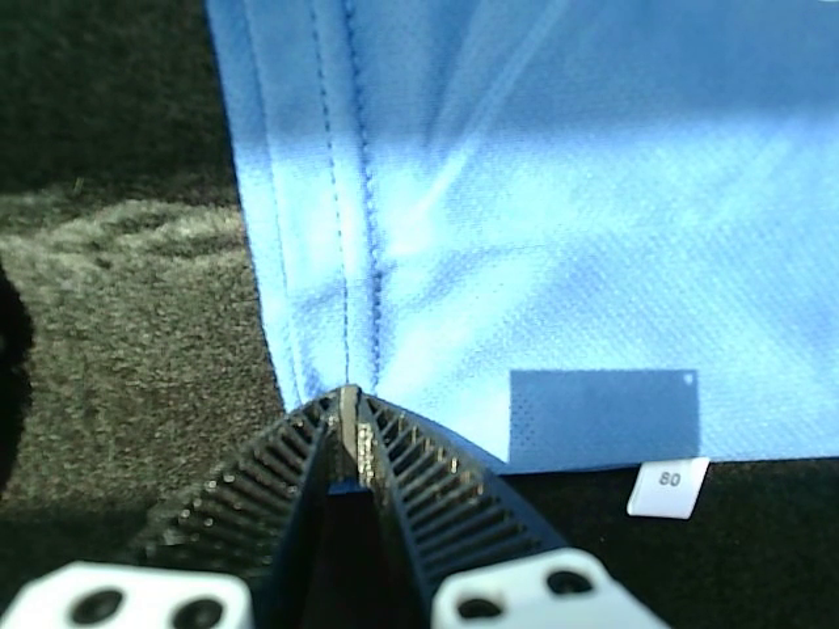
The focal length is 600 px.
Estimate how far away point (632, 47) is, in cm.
12.2
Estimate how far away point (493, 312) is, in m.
0.130
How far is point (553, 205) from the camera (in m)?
0.126
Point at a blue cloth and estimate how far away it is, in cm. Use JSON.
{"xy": [493, 190], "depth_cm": 12.5}
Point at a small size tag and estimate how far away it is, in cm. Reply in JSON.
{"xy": [669, 485], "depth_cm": 14.3}
